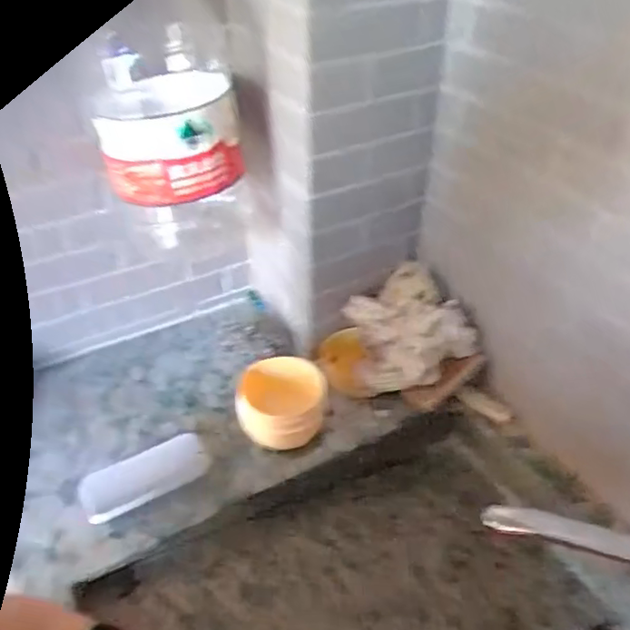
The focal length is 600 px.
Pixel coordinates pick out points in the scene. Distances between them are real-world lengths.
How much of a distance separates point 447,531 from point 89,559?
1.417 feet

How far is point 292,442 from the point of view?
712mm

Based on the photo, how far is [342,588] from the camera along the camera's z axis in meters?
0.693

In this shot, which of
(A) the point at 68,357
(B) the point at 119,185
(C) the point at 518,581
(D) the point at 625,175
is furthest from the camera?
(A) the point at 68,357

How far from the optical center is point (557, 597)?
2.330ft

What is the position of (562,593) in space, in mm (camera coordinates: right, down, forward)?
(294, 331, 713)

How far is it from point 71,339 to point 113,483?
268mm

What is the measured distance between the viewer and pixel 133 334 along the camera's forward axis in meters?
0.880

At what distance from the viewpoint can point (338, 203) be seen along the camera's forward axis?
72.5cm

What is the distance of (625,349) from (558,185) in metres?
0.187

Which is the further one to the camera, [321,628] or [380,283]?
[380,283]

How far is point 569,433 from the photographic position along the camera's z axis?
2.289 feet

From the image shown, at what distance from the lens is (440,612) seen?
68.5 cm

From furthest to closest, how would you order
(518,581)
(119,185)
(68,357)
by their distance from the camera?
(68,357) → (518,581) → (119,185)

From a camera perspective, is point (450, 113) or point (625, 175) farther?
point (450, 113)

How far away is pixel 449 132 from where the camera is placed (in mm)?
716

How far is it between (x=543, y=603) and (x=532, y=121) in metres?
0.552

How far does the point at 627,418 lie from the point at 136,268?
63.3 cm

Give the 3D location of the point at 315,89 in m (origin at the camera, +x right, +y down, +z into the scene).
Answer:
(0.001, -0.261, 0.693)

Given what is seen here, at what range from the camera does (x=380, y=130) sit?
0.696 m

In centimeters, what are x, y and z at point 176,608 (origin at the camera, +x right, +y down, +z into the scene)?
(-14.7, 31.2, 63.6)

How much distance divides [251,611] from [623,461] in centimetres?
43.7

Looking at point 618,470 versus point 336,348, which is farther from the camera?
point 336,348
